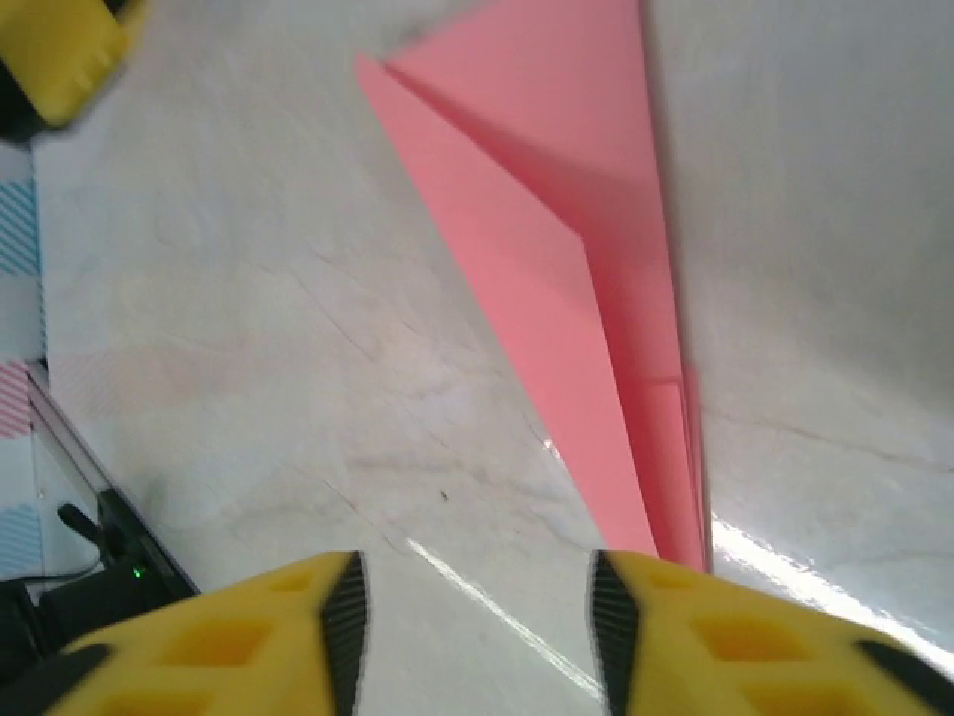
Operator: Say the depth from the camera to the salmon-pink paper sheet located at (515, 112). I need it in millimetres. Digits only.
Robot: 167
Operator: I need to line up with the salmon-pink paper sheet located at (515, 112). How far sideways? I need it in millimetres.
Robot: right: 11
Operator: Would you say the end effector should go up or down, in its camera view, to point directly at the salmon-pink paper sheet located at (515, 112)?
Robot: up
